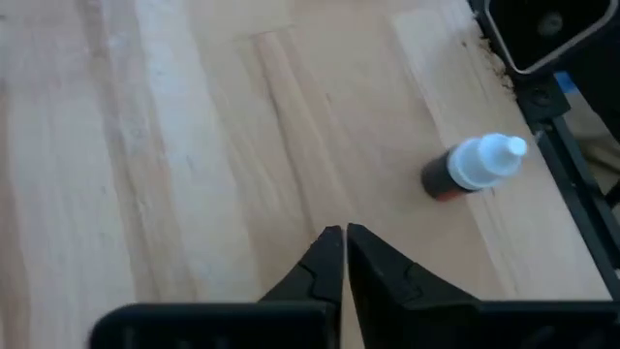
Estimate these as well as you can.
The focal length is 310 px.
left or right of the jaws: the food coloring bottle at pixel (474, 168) right
